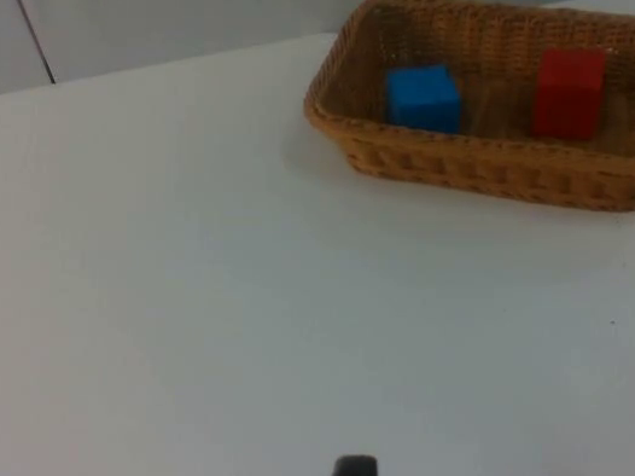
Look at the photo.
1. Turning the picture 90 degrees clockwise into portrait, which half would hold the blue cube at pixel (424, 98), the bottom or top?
bottom
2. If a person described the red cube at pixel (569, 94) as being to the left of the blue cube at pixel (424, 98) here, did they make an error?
yes
